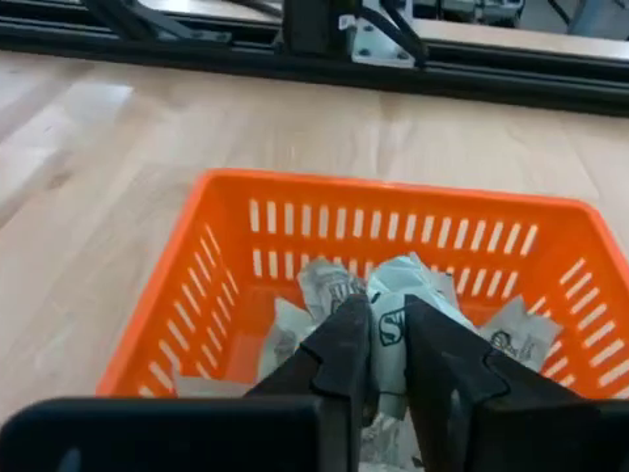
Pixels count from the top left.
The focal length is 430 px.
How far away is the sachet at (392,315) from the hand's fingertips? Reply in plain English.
The Euclidean distance from the gripper fingertips to the sachet at (392,315) is 1.1cm.
